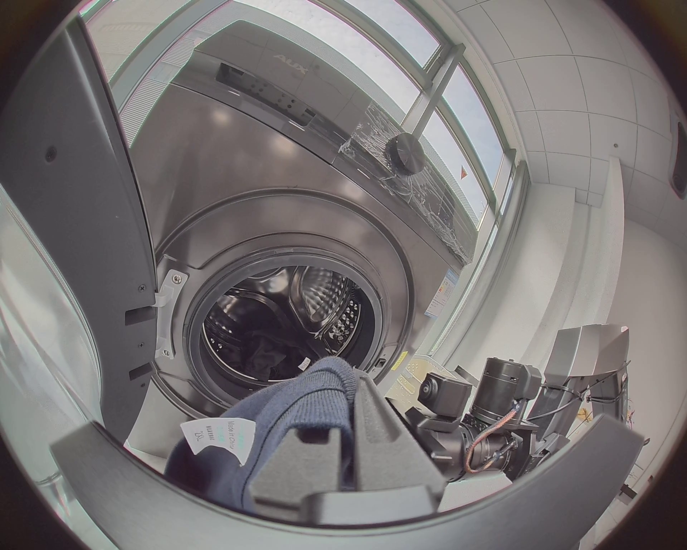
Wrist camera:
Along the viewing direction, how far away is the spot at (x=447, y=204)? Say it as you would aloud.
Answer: Twenty-nine centimetres.
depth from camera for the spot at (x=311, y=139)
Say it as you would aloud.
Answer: Seventeen centimetres.
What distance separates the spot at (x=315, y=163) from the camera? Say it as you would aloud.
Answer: Nineteen centimetres.
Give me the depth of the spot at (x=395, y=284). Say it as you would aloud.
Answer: Thirty-one centimetres.
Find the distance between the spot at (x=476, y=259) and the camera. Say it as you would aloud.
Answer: One hundred seventy-nine centimetres.
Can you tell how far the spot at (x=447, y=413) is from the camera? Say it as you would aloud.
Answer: Twelve centimetres.
